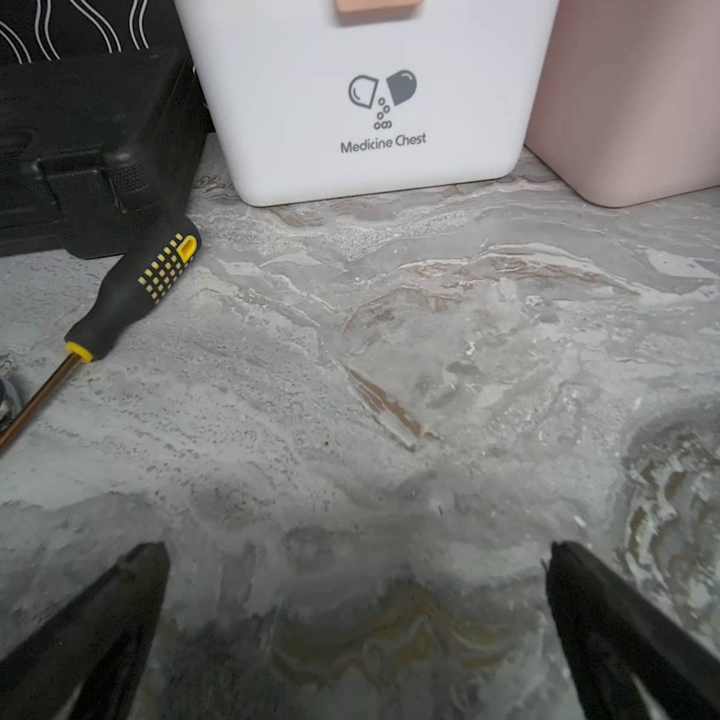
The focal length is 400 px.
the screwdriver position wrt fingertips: Left 11.5 centimeters / up 2.1 centimeters / forward 15.0 centimeters.
